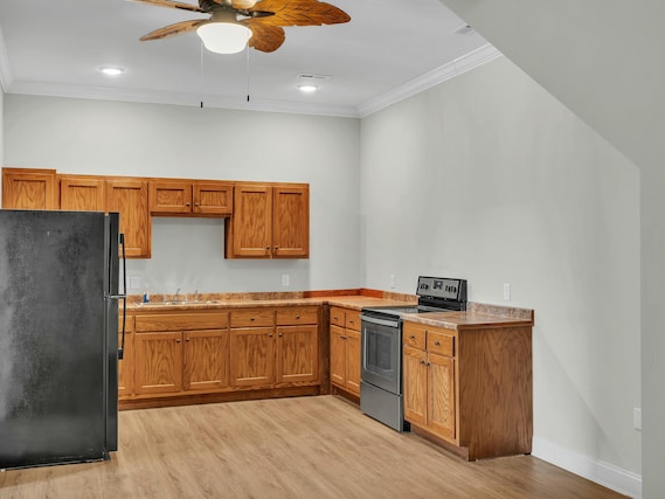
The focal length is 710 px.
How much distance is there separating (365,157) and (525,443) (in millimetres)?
3540

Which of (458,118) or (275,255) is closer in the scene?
(458,118)

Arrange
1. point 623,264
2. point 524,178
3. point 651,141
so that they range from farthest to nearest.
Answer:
point 524,178, point 623,264, point 651,141

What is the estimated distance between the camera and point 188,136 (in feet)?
22.0

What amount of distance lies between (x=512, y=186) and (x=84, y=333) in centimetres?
300

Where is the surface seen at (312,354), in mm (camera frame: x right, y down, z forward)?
(-183, 973, 6578)

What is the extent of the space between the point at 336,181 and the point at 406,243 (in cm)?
126

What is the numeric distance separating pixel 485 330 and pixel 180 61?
3.05 metres

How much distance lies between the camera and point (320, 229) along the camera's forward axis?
716 centimetres

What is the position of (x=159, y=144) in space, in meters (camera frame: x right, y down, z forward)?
(-1.60, -0.97, 6.59)

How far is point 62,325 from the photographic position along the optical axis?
4504mm

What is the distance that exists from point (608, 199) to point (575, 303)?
662mm

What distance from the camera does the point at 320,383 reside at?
21.8ft

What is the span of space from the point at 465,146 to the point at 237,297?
2.70m

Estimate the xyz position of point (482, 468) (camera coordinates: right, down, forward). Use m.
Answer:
(0.91, 1.33, 4.33)

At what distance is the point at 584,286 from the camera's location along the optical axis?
4.18 metres

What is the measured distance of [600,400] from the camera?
4.08 metres

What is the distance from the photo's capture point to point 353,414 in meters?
5.85

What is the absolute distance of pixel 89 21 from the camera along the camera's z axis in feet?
14.9

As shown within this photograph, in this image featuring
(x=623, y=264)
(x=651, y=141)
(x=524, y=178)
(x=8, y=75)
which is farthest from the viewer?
(x=8, y=75)

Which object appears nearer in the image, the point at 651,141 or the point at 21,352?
the point at 651,141

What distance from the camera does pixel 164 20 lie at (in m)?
4.53

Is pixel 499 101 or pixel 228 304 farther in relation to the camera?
pixel 228 304
